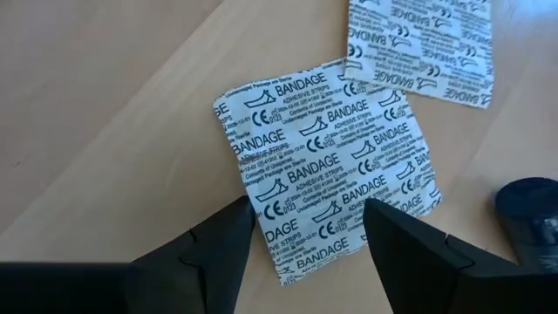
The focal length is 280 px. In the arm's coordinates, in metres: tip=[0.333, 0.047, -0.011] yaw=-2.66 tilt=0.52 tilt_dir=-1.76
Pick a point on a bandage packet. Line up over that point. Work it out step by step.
Bandage packet: at (326, 170)
Going straight down, the gripper lands at: (307, 209)
Offset right in the picture: about 0.006 m
Offset up in the picture: about 0.015 m
Picture right, in the arm's axes = (cos(yaw), sin(yaw)) = (cos(-2.66), sin(-2.66)) = (-0.886, -0.463)
Picture up, in the arm's axes = (-sin(yaw), cos(yaw)) = (0.463, -0.886)
Move = offset right * picture right + offset up * picture up = 0.006 * (-0.886, -0.463) + 0.015 * (0.463, -0.886) = (0.002, -0.016) m
Target = tip + move = (0.333, 0.047) + (0.002, -0.016) = (0.335, 0.031) m
Distance to move = sqrt(0.002^2 + (-0.016)^2) = 0.016 m
Lined up before the move (within 0.02 m)? 0.016 < 0.02, so yes
